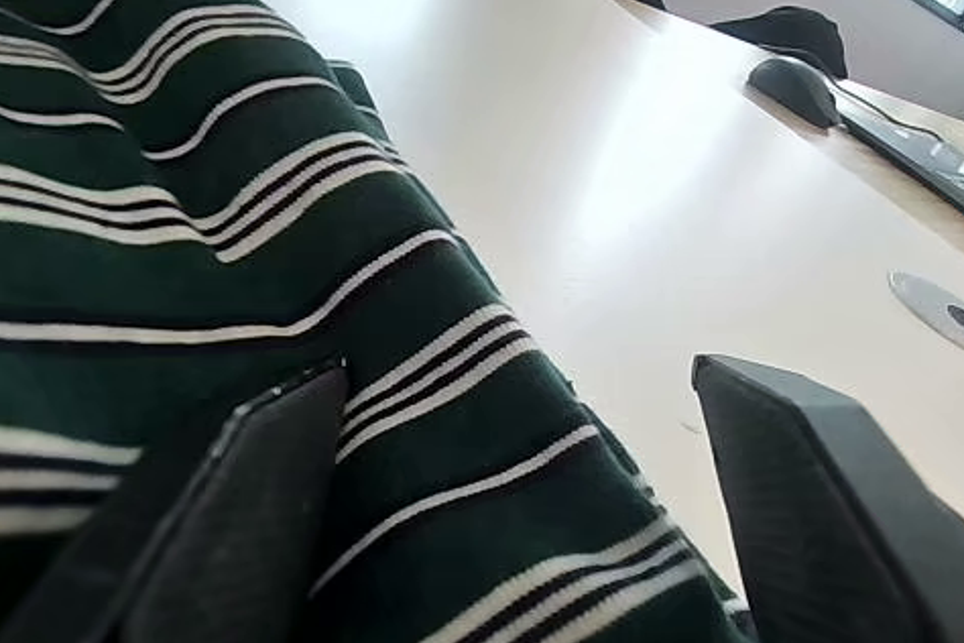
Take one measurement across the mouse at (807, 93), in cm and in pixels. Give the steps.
True size: about 8.9 cm
Opposite edges: (761, 63), (837, 112)
Size in pixels = sqrt((837 - 761)^2 + (112 - 63)^2) = 90 px
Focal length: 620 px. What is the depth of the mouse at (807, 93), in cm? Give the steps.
Distance = focal length * true size / size in pixels = 620 * 8.9 / 90 = 61.3 cm
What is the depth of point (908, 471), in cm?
6.5
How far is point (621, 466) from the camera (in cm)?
9.7
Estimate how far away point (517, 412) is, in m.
0.099
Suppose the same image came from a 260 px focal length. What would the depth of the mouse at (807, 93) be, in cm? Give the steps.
Distance = focal length * true size / size in pixels = 260 * 8.9 / 90 = 25.7 cm
